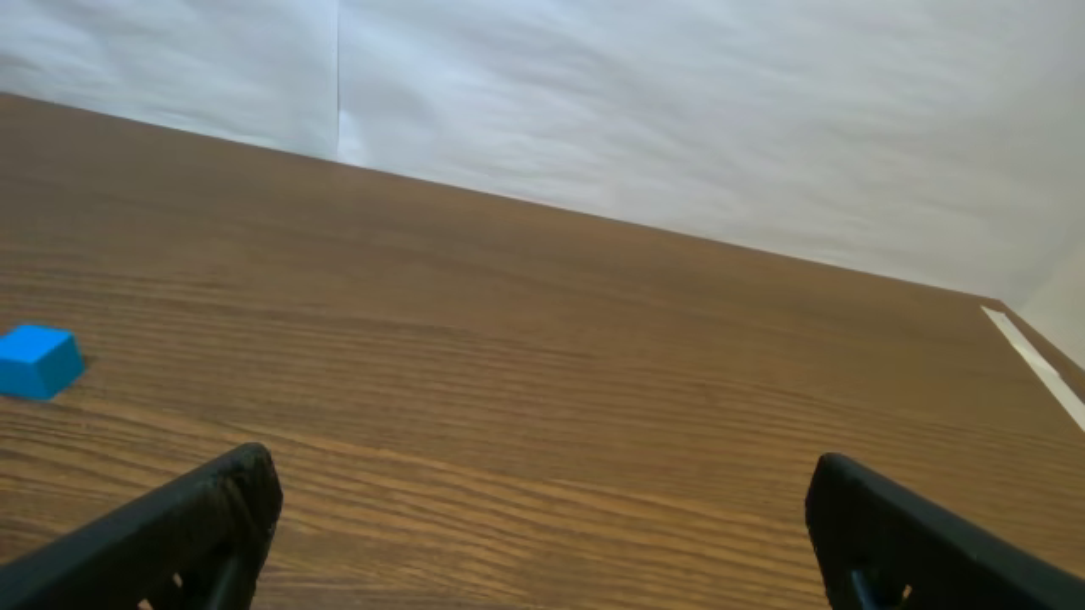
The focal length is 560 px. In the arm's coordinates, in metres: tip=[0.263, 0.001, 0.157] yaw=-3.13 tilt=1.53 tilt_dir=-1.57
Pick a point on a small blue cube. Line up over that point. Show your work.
Small blue cube: at (39, 353)
Spot straight below the gripper: below the image
Offset right in the image ~ -0.237 m
Offset up in the image ~ 0.156 m
Image right, in the arm's axes = (cos(yaw), sin(yaw)) = (cos(-3.13), sin(-3.13)) = (-1.000, -0.012)
Image up, in the arm's axes = (-sin(yaw), cos(yaw)) = (0.012, -1.000)
Move = offset right * image right + offset up * image up = -0.237 * (-1.000, -0.012) + 0.156 * (0.012, -1.000) = (0.239, -0.153) m
New position = tip + move = (0.263, 0.001) + (0.239, -0.153) = (0.502, -0.152) m
Length of the move = sqrt(0.239**2 + (-0.153)**2) = 0.284 m
Lined up before moving (within 0.02 m)? 0.284 >= 0.02, so no
